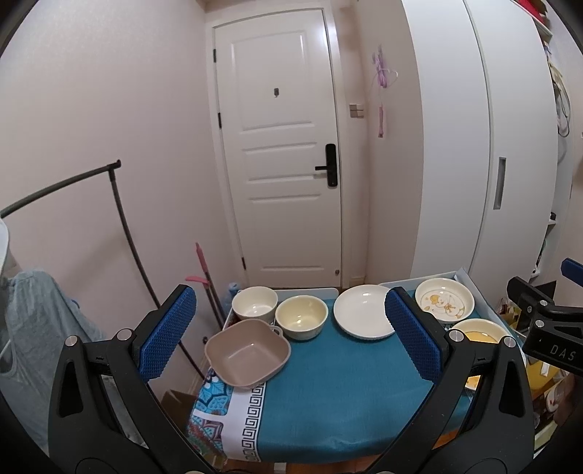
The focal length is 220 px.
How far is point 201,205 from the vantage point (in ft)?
3.65

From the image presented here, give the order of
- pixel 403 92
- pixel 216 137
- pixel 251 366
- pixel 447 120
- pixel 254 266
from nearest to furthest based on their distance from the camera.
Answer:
pixel 251 366 < pixel 447 120 < pixel 403 92 < pixel 216 137 < pixel 254 266

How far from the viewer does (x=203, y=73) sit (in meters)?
1.01

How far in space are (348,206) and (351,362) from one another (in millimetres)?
1081

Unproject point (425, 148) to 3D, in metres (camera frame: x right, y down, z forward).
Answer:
(0.381, -0.227, 0.525)

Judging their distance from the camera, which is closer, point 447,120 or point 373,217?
point 447,120

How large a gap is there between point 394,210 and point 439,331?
870 millimetres

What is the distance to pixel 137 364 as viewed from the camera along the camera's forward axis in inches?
2.09

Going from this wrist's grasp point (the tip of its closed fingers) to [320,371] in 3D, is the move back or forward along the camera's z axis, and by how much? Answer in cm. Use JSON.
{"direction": "forward", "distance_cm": 21.6}

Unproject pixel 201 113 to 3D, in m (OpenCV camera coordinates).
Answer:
(-0.499, -0.636, 1.055)

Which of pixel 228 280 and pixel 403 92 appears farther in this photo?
pixel 228 280

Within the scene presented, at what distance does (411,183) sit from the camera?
0.66 meters

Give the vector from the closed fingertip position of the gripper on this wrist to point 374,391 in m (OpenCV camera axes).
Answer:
(0.144, 0.247, 0.159)

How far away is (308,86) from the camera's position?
3.544 feet

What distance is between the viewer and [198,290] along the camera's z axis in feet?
3.42

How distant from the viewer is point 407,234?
0.72m

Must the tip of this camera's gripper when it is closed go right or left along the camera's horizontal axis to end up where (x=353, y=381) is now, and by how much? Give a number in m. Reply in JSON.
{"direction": "right", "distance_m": 0.111}

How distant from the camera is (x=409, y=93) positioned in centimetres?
53.3

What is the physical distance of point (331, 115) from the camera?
3.731 ft

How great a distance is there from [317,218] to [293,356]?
106.0 cm

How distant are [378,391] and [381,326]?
156 millimetres

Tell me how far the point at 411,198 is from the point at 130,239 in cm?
84.0

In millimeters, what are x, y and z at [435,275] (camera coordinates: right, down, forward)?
(385, 128, 500)

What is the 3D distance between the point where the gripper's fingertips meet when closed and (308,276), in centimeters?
147.8

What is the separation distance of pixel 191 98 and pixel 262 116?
420 millimetres

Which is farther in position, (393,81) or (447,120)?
(393,81)

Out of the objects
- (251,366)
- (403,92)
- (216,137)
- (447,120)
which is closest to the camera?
(251,366)
